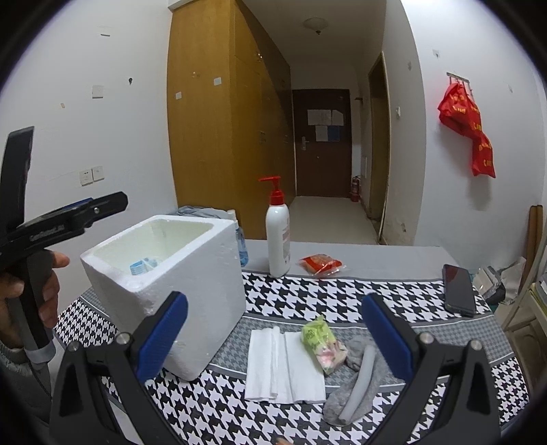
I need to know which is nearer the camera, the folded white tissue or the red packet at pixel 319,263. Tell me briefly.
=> The closer one is the folded white tissue.
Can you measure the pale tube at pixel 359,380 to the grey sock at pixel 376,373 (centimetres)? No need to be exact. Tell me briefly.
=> Estimated: 2 centimetres.
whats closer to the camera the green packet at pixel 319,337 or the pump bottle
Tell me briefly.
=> That's the green packet.
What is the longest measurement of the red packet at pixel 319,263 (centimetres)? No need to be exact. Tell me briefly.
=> Approximately 10 centimetres.
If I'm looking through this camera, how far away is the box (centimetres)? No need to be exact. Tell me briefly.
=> About 21 centimetres.
